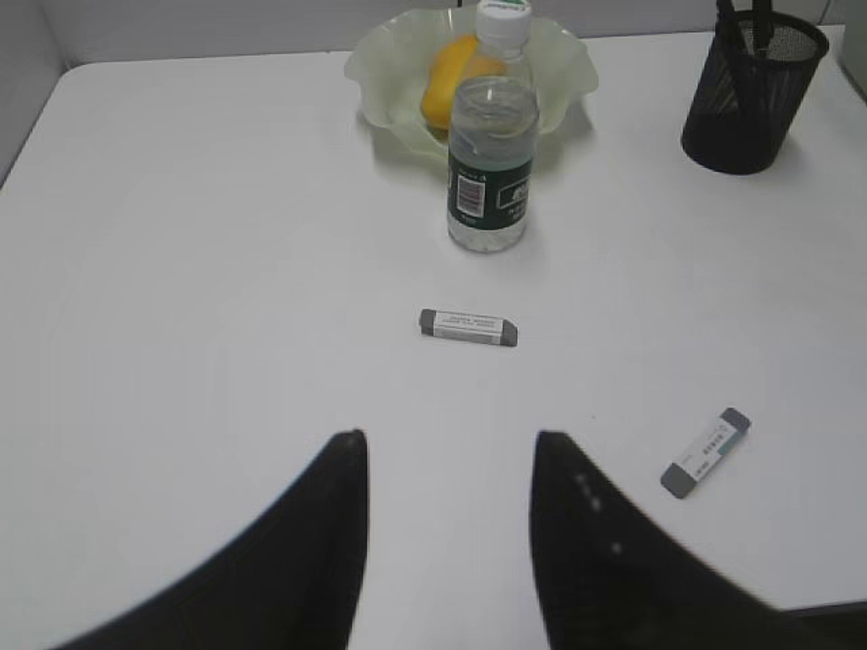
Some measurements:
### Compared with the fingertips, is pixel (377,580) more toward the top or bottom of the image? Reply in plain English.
Pixel (377,580) is closer to the bottom edge than the fingertips.

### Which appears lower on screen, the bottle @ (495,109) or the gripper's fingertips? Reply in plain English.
In the picture, the gripper's fingertips appear lower than the bottle @ (495,109).

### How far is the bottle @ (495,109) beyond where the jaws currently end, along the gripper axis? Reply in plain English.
The forward distance from the fingertips along the tool axis to the bottle @ (495,109) is 12.8 in.

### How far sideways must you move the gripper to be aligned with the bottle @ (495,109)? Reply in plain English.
The lateral shift required before the jaws line up with the bottle @ (495,109) is 1.3 in right.

